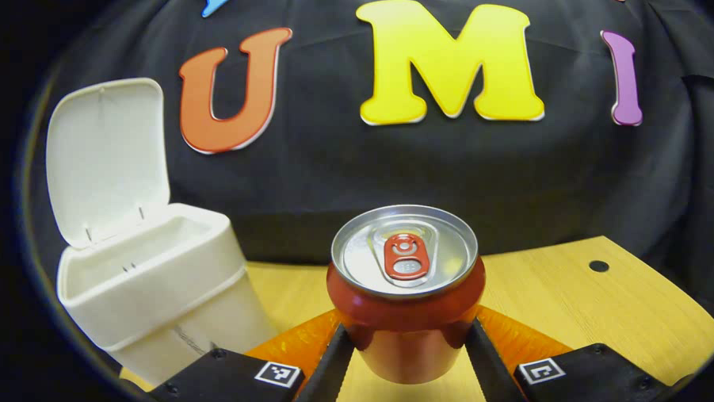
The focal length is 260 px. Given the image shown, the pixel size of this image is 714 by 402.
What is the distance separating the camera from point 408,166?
1.386ft

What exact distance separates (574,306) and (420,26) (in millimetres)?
634

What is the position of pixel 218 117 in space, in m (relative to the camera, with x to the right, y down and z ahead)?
(-0.308, -0.195, 0.460)

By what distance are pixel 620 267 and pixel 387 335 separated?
0.656m

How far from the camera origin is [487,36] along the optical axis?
314 mm

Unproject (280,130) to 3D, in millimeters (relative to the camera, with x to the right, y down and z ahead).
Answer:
(-149, -146, 445)

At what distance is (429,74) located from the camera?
0.359 meters

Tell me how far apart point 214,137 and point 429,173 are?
45.1 centimetres

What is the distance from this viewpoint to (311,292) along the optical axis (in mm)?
487

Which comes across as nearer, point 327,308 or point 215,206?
point 327,308

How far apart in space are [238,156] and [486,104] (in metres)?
0.479

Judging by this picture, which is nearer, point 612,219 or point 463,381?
point 463,381

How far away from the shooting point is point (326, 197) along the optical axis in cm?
46.9

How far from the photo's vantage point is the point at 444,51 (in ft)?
1.120

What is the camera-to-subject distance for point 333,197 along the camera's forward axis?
0.467 metres

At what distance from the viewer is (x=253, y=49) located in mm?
416

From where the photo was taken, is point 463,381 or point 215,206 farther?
point 215,206
